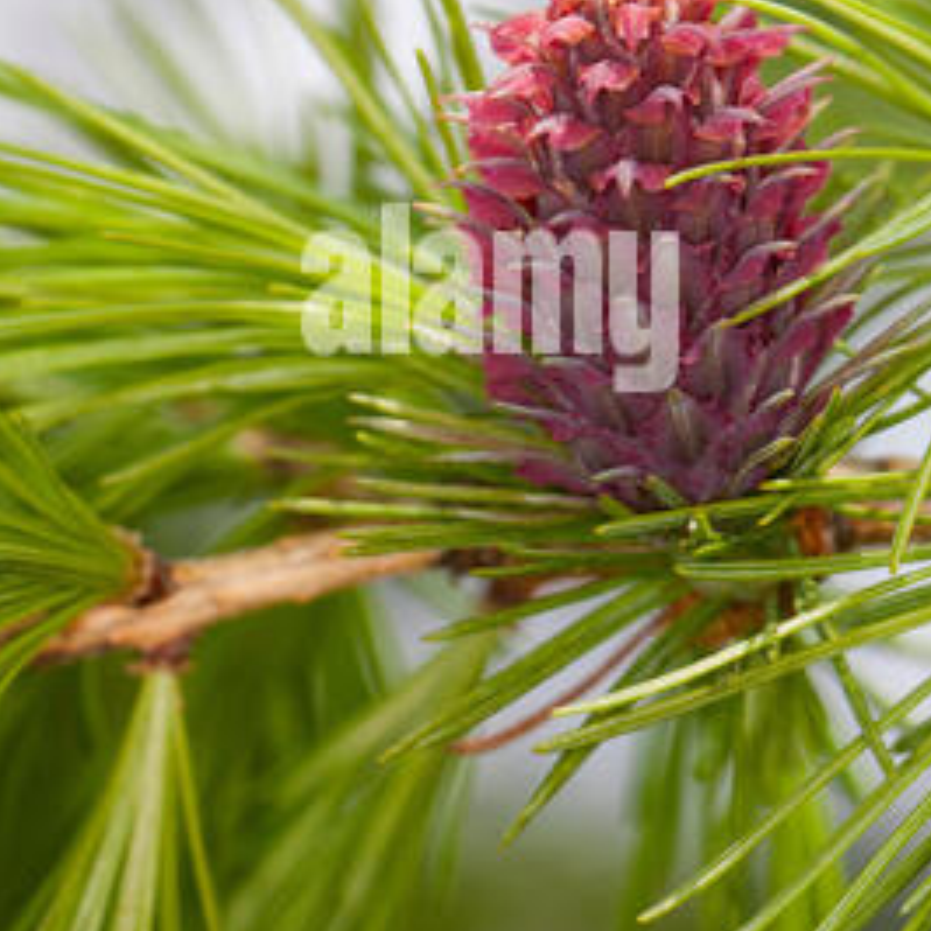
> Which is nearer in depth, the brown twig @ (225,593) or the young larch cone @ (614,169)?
The young larch cone
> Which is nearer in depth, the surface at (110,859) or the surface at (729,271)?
The surface at (729,271)
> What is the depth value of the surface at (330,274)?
12.9 centimetres
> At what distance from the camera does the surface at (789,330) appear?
11.4 centimetres
